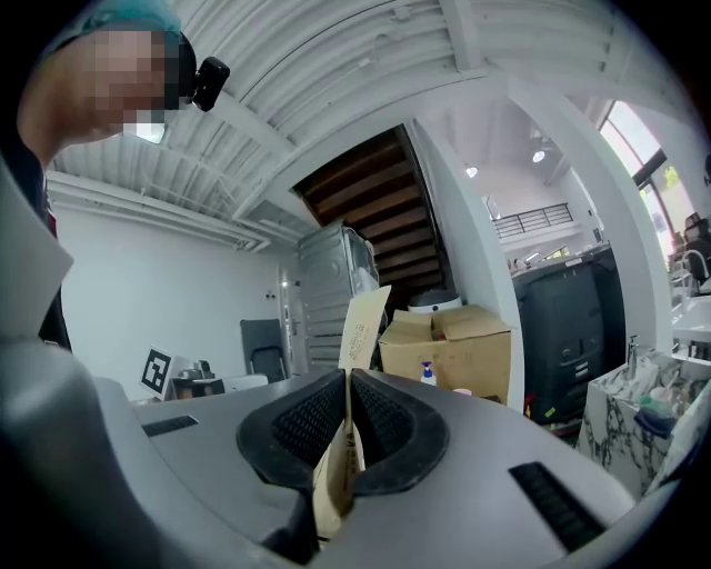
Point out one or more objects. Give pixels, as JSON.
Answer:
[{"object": "flat tan packet", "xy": [362, 323]}]

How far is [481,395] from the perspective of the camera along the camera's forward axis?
0.494 m

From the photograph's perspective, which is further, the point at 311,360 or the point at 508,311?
the point at 311,360

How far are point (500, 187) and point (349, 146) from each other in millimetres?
6316

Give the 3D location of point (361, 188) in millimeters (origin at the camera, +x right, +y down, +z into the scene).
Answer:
(62, -1013, 1649)

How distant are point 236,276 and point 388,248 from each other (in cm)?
219.9

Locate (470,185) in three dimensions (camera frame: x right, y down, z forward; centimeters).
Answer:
(65.3, -56.0, 76.7)

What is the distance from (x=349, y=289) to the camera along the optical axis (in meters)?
1.122

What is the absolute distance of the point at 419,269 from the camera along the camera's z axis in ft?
7.584

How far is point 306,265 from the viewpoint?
1338mm

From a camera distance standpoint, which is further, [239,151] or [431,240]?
[431,240]

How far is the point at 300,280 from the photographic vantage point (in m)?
1.351

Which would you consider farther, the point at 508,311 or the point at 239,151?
the point at 239,151

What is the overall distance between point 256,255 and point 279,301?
871 mm

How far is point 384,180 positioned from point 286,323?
99.44 inches

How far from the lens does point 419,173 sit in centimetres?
149.1

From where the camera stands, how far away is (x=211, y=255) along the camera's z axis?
74.13 inches

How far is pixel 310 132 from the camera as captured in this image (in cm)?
118.9
